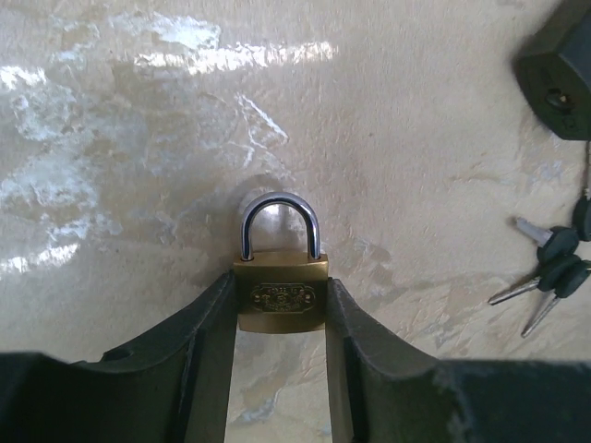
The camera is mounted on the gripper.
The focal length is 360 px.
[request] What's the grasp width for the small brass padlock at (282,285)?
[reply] ~35 mm.
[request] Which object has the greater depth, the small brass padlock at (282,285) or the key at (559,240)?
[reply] The key.
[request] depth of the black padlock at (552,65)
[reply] ~152 mm.
